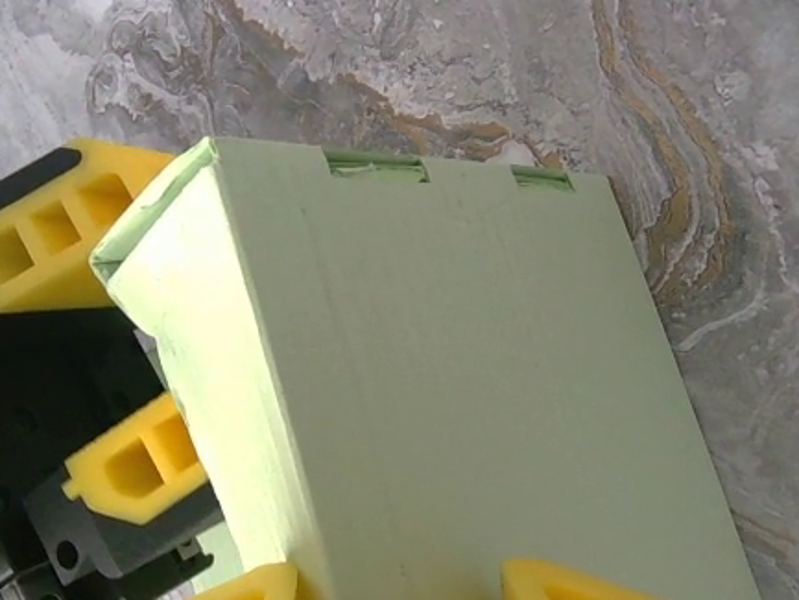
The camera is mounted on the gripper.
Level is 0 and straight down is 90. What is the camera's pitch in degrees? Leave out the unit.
48
